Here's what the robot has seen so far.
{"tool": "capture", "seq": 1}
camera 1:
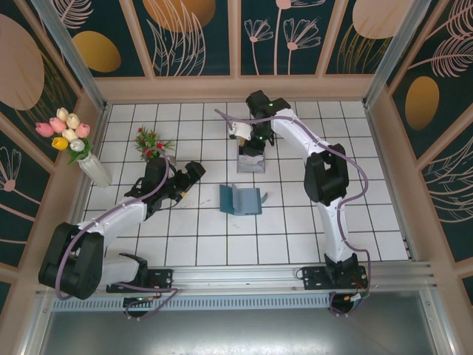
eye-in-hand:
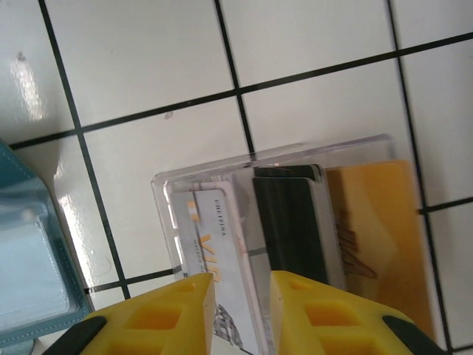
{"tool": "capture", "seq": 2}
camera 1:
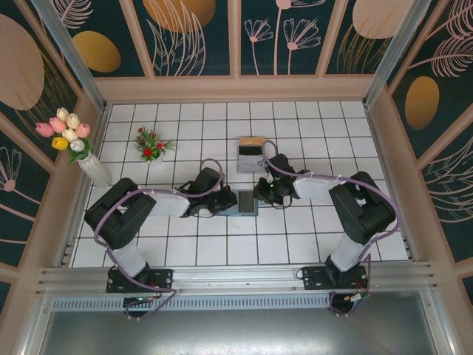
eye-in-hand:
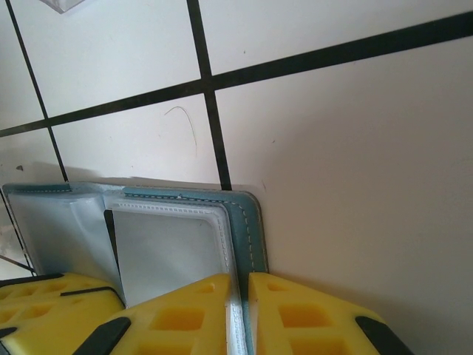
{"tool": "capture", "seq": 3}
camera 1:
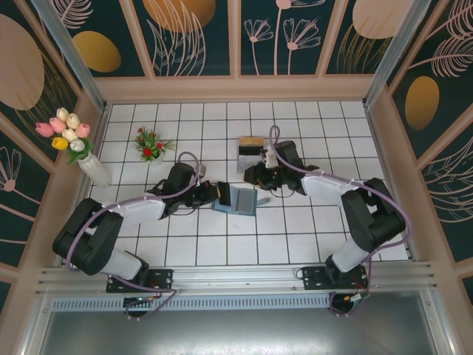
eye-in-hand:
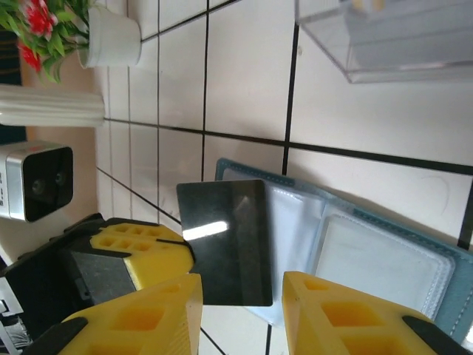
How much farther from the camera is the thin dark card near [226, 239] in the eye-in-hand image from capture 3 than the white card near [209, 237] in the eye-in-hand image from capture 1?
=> 2.7 centimetres
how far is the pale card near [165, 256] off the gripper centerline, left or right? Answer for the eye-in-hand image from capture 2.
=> Left 2.7 centimetres
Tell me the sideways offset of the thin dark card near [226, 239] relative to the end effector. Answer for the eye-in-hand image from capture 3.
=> Left 0.9 centimetres
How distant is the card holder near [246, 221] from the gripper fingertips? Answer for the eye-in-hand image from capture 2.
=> 2.4 centimetres
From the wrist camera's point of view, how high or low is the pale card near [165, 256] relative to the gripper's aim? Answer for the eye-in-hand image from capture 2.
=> Up 0.3 centimetres
